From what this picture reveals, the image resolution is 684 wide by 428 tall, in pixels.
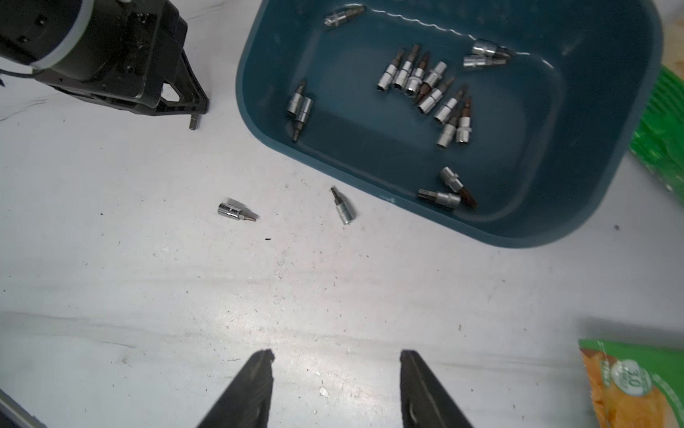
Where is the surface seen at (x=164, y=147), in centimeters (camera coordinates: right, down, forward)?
(-18.9, -6.6, 28.0)

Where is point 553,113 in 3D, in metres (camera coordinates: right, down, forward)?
(0.170, -0.075, 0.217)

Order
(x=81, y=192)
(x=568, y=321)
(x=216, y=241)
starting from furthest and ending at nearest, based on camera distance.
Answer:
(x=81, y=192) > (x=216, y=241) > (x=568, y=321)

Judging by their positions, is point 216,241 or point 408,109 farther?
point 216,241

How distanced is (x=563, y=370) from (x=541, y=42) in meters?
0.24

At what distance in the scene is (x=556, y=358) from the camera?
0.21m

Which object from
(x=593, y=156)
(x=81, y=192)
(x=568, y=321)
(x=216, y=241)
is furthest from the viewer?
(x=81, y=192)

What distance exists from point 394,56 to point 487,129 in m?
0.10

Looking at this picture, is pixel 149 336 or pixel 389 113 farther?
pixel 149 336

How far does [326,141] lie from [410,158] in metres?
0.08

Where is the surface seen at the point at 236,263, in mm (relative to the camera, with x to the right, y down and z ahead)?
(-104, 44, 258)

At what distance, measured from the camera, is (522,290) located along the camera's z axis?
21.6 centimetres

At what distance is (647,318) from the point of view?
201 mm

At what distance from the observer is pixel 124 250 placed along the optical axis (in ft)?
0.92

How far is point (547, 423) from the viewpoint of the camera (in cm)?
20.8

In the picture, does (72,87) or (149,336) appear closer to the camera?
(72,87)

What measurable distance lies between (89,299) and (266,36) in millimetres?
314

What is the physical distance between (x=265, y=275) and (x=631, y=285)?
0.963 feet

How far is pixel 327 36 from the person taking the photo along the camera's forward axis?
0.26 meters

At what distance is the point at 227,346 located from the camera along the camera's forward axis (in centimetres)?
25.5

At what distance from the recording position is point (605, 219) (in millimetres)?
209

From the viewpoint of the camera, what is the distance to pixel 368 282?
0.776 feet

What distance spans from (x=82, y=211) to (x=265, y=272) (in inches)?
9.01
